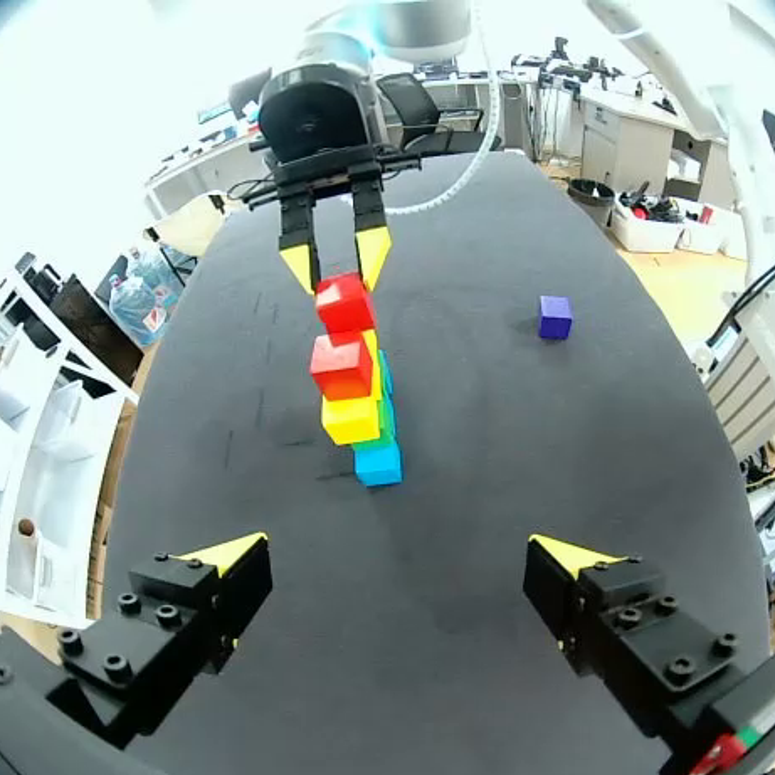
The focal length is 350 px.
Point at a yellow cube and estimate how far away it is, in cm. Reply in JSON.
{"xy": [352, 421], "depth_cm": 21.5}
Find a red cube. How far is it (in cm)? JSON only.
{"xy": [340, 369], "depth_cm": 19.9}
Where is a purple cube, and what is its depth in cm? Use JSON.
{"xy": [557, 318], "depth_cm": 30.4}
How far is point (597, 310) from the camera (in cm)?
33.7
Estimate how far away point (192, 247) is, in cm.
139.4
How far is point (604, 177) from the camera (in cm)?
139.7
